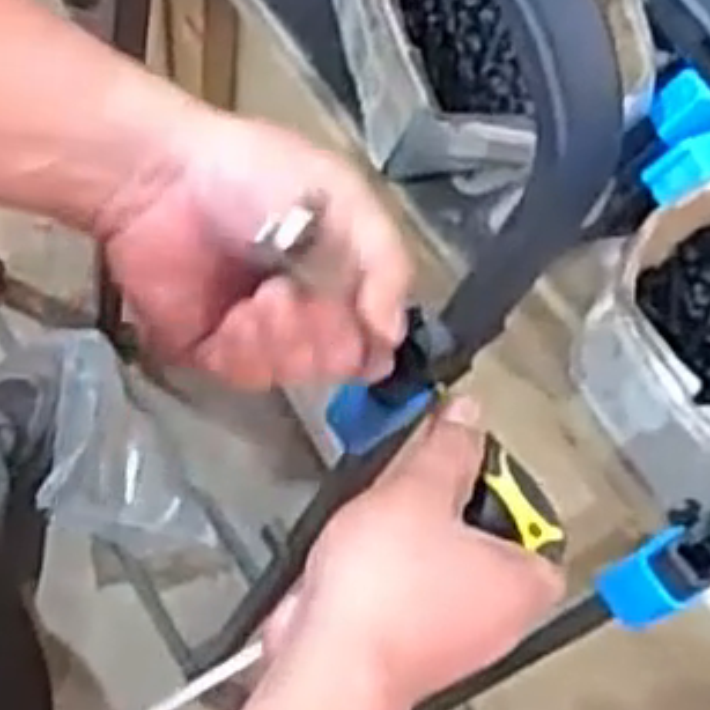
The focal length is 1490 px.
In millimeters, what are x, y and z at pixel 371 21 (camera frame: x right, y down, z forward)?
(9, -173, 767)

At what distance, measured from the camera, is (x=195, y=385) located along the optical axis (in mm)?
1544

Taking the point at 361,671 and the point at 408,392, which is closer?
the point at 361,671

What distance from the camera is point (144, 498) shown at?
4.734 feet

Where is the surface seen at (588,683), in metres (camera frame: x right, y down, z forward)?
(0.165, 0.233, 1.105)

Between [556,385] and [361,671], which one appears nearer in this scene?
[361,671]

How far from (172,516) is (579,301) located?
28.83 inches

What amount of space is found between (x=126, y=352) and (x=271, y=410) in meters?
0.160

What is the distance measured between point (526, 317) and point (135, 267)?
0.303 metres

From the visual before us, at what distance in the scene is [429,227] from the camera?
31.68 inches

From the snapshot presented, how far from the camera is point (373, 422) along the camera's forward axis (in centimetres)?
67.0

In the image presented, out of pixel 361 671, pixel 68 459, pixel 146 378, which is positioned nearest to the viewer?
pixel 361 671

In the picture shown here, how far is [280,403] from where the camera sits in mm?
1522

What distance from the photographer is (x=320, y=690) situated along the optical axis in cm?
51.2

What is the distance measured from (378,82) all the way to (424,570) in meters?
0.301

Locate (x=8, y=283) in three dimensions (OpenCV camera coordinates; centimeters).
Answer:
(-36.8, -7.5, 155.7)

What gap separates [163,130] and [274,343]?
0.087 m

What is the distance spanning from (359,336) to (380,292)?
0.066 feet

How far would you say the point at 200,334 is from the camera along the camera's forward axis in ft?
1.857

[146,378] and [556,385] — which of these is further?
[146,378]

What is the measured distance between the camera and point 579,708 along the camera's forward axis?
45.61 inches

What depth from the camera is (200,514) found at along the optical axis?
1.468 metres

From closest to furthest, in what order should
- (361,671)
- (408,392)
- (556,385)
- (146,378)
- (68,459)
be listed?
(361,671) < (408,392) < (556,385) < (68,459) < (146,378)
